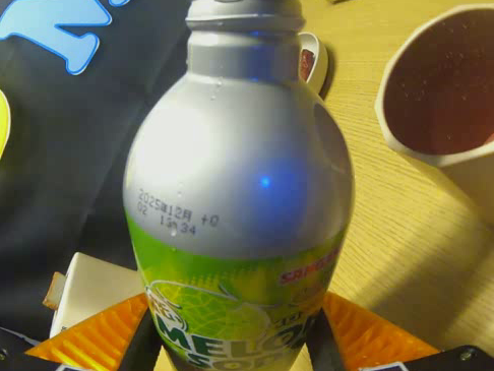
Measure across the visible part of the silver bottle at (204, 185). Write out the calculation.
Physical size ≈ 6.1 cm
Edges: (124, 204), (347, 153)
Size in the image = √((347 - 124)² + (204 - 153)²) = 229 px
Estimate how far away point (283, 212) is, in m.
0.07
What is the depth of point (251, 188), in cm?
7.2
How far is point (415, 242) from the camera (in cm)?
21.4
